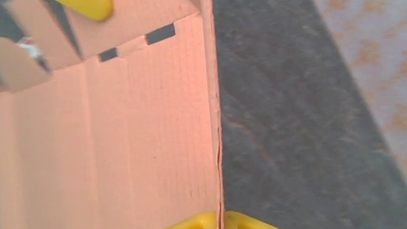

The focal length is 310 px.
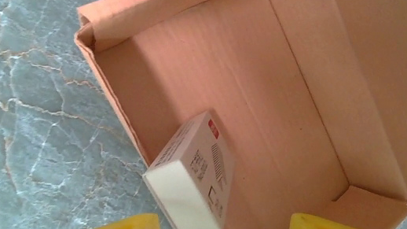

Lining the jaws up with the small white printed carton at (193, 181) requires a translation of 1.0 centimeters to the left and 0.9 centimeters up.
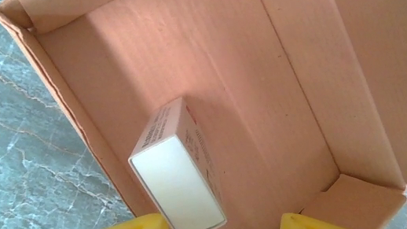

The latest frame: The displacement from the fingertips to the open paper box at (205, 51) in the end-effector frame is 0.9 centimeters to the left, 3.4 centimeters up and 7.4 centimeters forward.
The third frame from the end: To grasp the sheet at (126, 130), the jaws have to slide left.
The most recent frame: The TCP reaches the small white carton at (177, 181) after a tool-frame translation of 1.3 centimeters to the left, 1.9 centimeters up and 0.2 centimeters back.
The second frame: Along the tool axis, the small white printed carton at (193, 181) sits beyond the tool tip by 1.1 centimeters.
